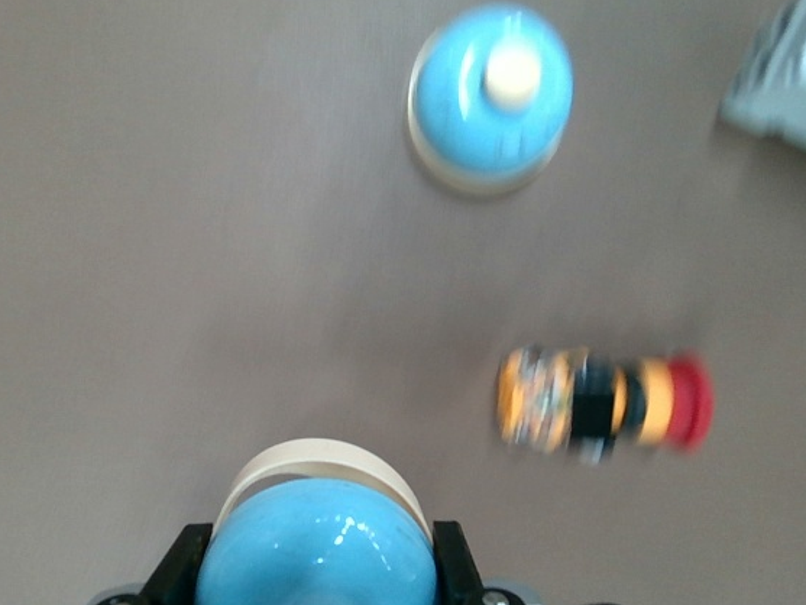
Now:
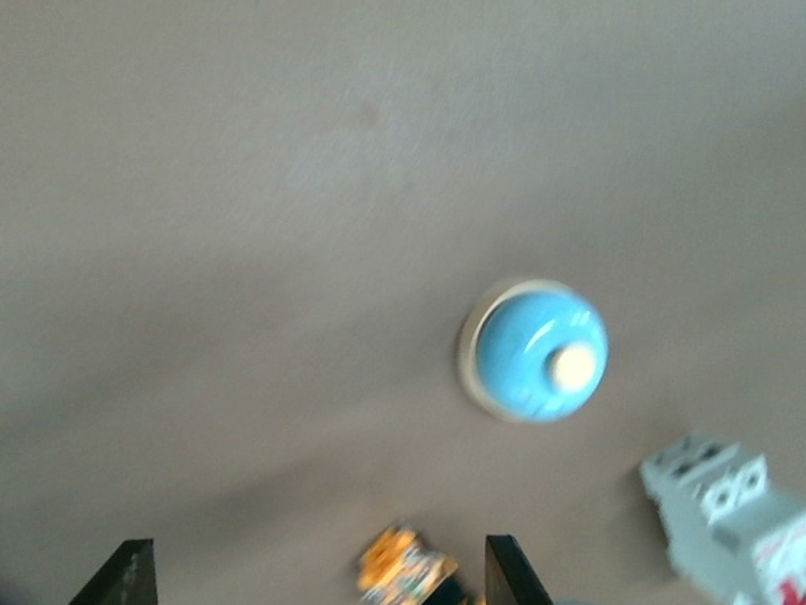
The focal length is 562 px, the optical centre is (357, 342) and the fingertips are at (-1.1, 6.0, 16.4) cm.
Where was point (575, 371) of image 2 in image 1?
[517, 74]
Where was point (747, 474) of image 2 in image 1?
out of view
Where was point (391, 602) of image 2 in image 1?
[541, 429]
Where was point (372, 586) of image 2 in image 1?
[510, 428]
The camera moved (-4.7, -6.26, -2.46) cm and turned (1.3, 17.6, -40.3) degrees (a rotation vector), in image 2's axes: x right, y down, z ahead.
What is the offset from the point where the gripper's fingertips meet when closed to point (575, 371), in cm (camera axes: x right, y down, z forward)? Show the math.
Same point in image 1: (517, 74)
Lens distortion: small
Without the rotation = (517, 74) rotated by (-1.3, -17.6, 40.3) degrees = (471, 206)
Parallax in y = 206 - 371 = -165 px
Pixels from centre = 206 - 342 = -136 px
Depth = (focal length × move down - pixels from centre × move ahead) / parallax = (562 × (-6.26) - (-136) × (-2.46)) / (-165) = (-3518.12 - 334.56) / (-165) = -3852.68 / (-165) = 23.3 cm
Right of the camera = (x - centre x) × depth / focal length = (575 - 357) × 23.3 / 562 = 9.0 cm
Down from the camera = (y - centre y) × depth / focal length = (371 - 342) × 23.3 / 562 = 1.2 cm
Offset = (right, down, depth) - fingertips = (9.0, 1.2, 23.3) - (-1.1, 6.0, 16.4) = (10.1, -4.8, 6.9) cm
If I closed now, would that point be between the fingertips? no
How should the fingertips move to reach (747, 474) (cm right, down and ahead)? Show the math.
Same point in image 1: out of view, so can't triangulate
Estimated depth ≈ 26.1 cm
Right of the camera ≈ 18.3 cm
Down from the camera ≈ 6.2 cm
Offset = (right, down, depth) - fingertips = (18.3, 6.2, 26.1) - (-1.1, 6.0, 16.4) = (19.4, 0.2, 9.7) cm
If I closed now, would that point be between the fingertips? no
